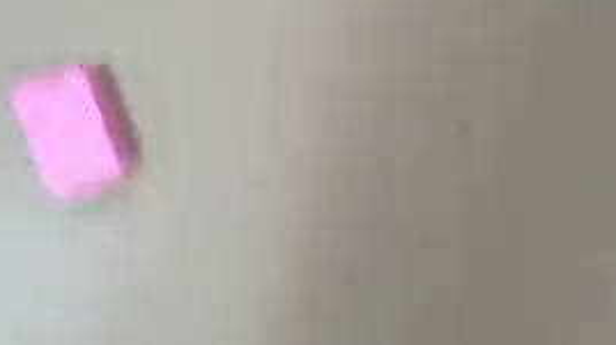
To fit around the pink block at <65, 106>, the fingers should spread 1 inch.
